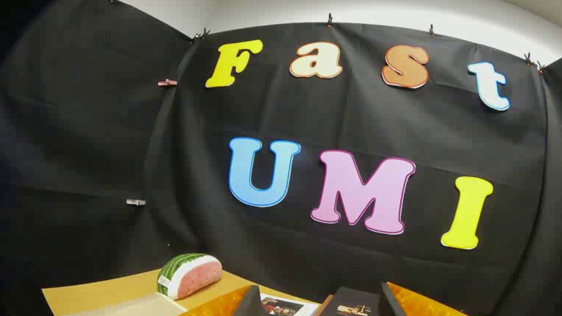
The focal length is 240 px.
For this image, determine the depth of the spot at x=411, y=57. 85.3 centimetres.
Where along the depth axis is the spot at x=265, y=280, counting from the camera? 91.8 centimetres.
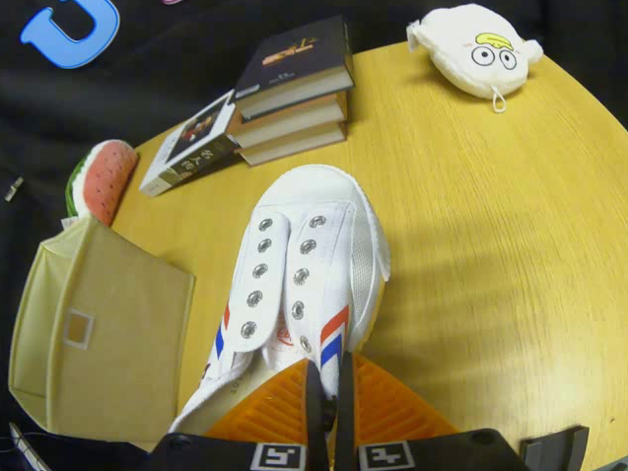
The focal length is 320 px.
For this image, determine the depth of the white canvas shoe at x=310, y=258. 15.4 centimetres.
Where along the depth axis is the wooden table at x=530, y=258, counting from the camera? 23.5 centimetres.
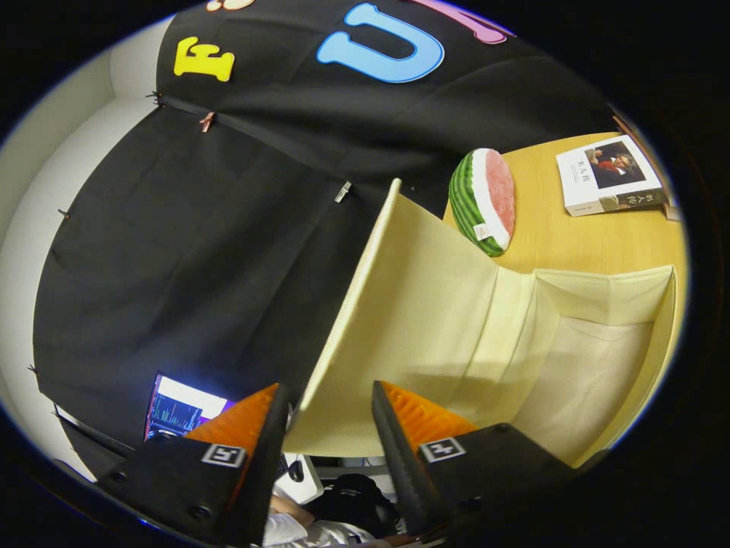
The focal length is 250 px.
For this image, determine the depth of the spot at x=425, y=438. 7.8 centimetres.
Where along the depth axis is the spot at x=192, y=262, counting from the camera? 74.0 centimetres.
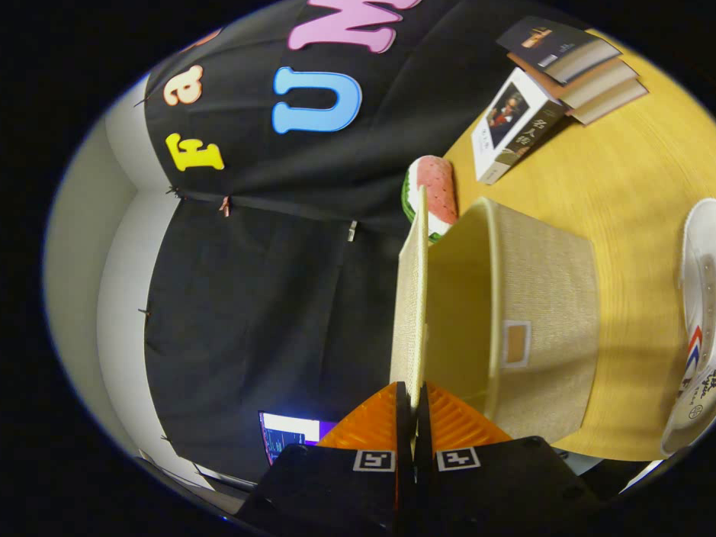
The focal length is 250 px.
For this image, determine the depth of the spot at x=256, y=169. 97.4 centimetres.
Where along the depth axis is the spot at x=383, y=254, counting from the camera? 120.6 centimetres.
